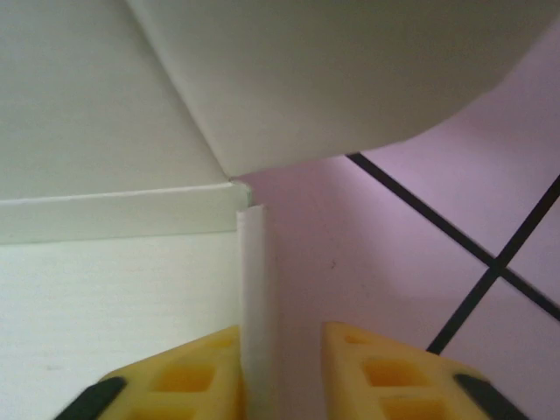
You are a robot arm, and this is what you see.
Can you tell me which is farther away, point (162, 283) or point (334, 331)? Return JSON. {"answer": "point (162, 283)"}
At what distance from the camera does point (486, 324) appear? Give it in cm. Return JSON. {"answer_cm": 10.5}
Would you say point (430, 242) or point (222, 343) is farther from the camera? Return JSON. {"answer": "point (430, 242)"}
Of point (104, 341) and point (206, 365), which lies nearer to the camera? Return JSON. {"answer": "point (206, 365)"}
